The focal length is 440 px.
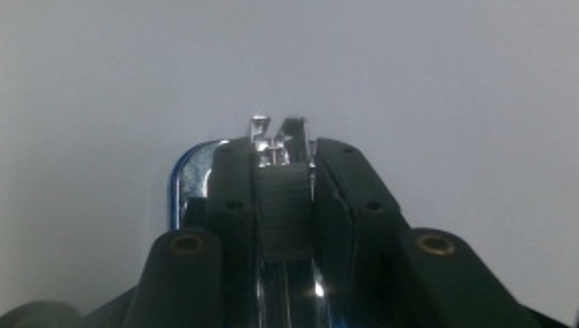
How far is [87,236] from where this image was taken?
13.1 centimetres

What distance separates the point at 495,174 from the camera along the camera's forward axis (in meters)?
0.167

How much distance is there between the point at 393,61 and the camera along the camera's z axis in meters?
0.176

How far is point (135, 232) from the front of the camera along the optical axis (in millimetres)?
134

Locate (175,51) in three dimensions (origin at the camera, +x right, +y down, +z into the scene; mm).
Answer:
(-43, -42, 159)

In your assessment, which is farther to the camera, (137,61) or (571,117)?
(571,117)

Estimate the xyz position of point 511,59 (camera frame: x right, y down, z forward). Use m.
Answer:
(0.091, -0.043, 0.188)

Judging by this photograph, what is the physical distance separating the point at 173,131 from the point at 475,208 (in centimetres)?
10.9

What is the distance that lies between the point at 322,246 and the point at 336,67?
98mm

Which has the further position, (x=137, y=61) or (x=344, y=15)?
(x=344, y=15)

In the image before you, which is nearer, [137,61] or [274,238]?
[274,238]

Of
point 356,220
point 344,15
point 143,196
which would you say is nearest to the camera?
point 356,220

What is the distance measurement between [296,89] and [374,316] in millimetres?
102

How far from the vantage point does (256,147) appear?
9.7 centimetres

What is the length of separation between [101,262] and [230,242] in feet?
0.247

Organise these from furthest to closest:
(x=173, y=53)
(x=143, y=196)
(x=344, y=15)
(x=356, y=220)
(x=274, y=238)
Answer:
(x=344, y=15) > (x=173, y=53) > (x=143, y=196) > (x=274, y=238) > (x=356, y=220)

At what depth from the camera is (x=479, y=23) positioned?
0.192 m

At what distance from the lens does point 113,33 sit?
6.19 inches

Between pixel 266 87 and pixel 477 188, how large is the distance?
84mm

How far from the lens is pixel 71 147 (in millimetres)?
139

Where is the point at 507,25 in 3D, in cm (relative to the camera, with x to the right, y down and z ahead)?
(9.2, -5.9, 19.4)

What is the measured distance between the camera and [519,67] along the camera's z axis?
18.7cm

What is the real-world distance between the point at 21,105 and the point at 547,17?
217 mm
